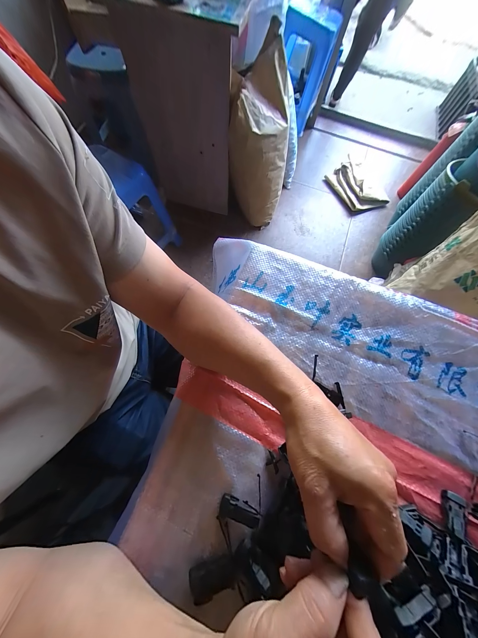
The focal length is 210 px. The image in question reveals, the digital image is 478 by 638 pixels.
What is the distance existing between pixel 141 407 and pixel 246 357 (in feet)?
1.025

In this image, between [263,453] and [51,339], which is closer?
[51,339]

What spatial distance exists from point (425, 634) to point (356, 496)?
16.4 centimetres

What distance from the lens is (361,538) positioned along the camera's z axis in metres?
0.162

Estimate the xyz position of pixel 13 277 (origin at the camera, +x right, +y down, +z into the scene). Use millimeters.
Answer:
(-162, -30, 152)

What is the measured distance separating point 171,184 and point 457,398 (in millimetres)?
1456

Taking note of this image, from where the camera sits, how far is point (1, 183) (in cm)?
13.2

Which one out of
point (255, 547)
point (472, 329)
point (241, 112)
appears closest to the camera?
point (255, 547)

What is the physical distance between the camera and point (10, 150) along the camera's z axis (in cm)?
12.7

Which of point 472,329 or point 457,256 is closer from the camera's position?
point 472,329

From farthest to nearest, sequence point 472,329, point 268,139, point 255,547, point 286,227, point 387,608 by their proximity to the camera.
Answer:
point 286,227 → point 268,139 → point 472,329 → point 255,547 → point 387,608

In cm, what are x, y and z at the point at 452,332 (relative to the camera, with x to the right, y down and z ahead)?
(33.9, 2.2, 33.5)

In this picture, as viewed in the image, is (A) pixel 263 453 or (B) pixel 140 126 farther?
(B) pixel 140 126

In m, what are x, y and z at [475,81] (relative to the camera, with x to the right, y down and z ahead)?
(1.675, -1.677, 1.495)

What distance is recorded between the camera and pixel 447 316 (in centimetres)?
34.6

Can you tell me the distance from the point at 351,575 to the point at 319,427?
9.4 centimetres

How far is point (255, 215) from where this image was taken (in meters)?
1.255

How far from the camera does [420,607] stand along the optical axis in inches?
7.28

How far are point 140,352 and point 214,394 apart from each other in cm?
21.1

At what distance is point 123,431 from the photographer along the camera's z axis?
0.378 meters

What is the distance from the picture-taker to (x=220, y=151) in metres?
0.959

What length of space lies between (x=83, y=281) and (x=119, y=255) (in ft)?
0.130

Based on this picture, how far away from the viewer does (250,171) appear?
996mm
